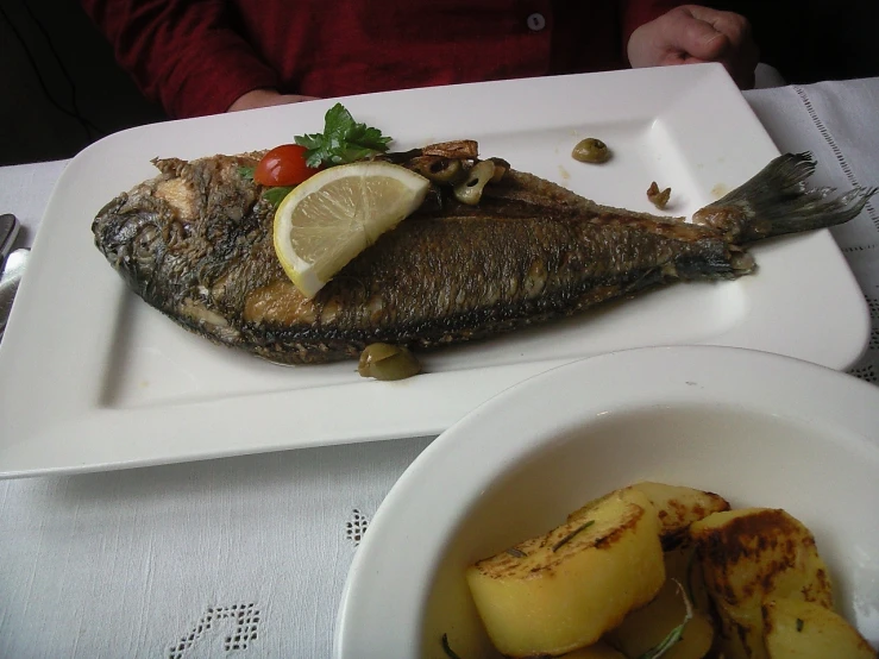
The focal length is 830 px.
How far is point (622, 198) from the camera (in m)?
0.382
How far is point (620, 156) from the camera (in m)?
0.393
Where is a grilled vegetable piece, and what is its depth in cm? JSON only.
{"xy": [571, 578], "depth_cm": 18.4}
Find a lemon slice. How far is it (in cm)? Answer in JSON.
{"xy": [340, 218], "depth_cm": 31.8}
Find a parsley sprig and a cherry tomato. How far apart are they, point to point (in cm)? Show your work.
Parsley sprig: pixel (331, 148), depth: about 35.0 cm
Cherry tomato: pixel (283, 167), depth: about 34.0 cm
Offset in the image plane: about 2.1 cm
Depth offset = 35.0 - 34.0 = 1.0 cm
Total distance = sqrt(offset in the image plane^2 + depth offset^2) = sqrt(2.1^2 + 1.0^2) = 2.3 cm
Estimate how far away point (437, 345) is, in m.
0.330
